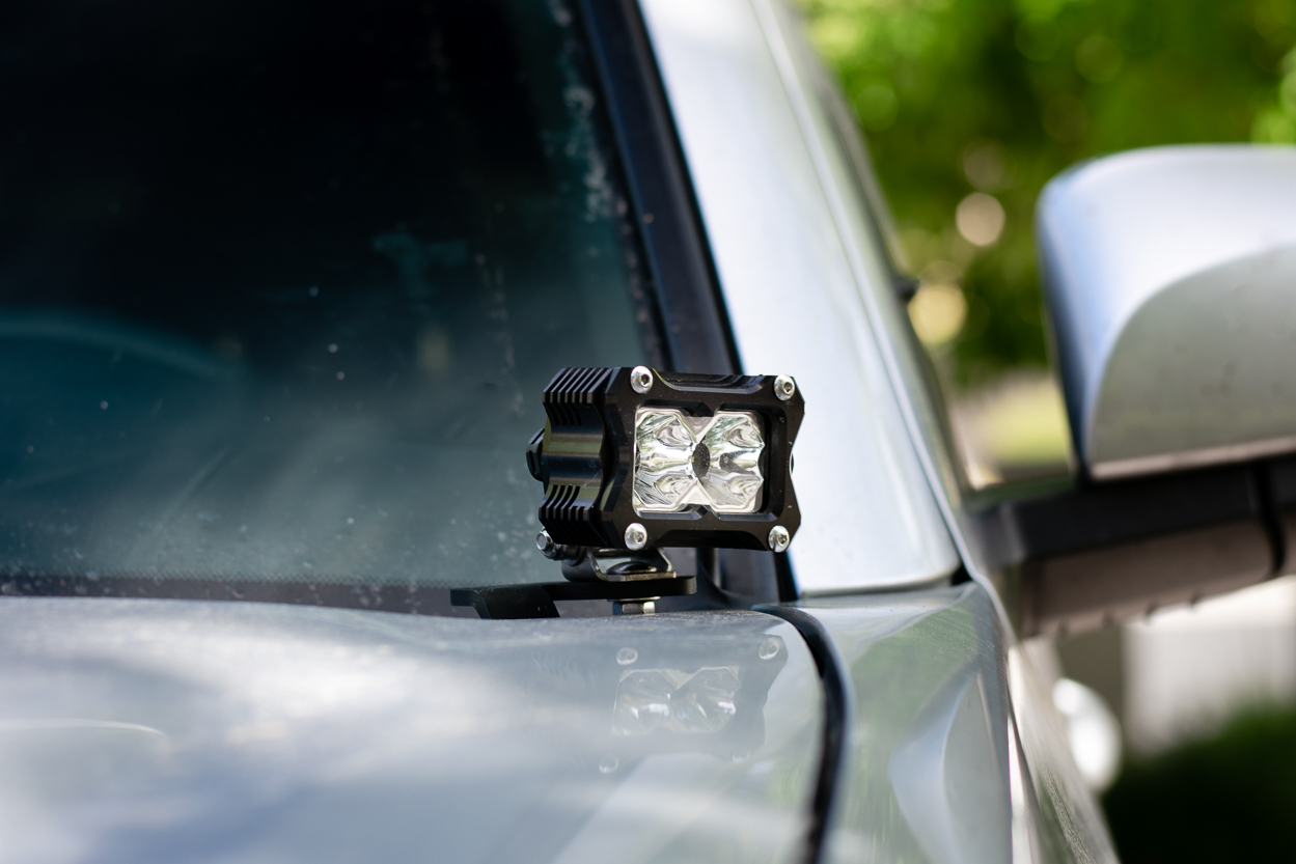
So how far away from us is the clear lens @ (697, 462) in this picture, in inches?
35.5
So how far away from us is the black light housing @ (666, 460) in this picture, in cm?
88.6
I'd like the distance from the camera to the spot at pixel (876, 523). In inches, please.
40.5
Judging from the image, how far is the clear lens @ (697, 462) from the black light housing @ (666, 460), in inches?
0.8
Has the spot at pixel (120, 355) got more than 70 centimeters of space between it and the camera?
Yes.
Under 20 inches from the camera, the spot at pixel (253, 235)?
No.
